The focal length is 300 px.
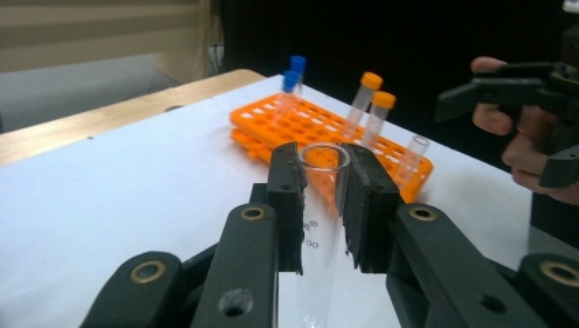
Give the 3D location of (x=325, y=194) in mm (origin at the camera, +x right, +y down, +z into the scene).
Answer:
(11, 9, 89)

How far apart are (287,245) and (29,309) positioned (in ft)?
0.783

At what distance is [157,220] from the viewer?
29.2cm

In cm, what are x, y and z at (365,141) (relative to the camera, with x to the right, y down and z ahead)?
(8.2, -2.4, 31.8)

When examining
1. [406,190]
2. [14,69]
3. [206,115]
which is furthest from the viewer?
[14,69]

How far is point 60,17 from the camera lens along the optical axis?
121.8cm

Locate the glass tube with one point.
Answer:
(322,205)

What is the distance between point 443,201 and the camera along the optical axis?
385 millimetres

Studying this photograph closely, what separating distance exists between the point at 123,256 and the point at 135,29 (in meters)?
1.559

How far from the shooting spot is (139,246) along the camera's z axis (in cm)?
26.6

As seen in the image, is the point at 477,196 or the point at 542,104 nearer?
the point at 542,104

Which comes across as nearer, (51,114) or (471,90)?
(471,90)

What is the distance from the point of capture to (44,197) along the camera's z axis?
0.291 metres

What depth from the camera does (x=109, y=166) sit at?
0.342 meters

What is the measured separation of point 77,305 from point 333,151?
237mm

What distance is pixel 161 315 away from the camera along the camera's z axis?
50 mm

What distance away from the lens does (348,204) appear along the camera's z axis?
92 mm

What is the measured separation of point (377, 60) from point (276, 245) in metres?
1.152
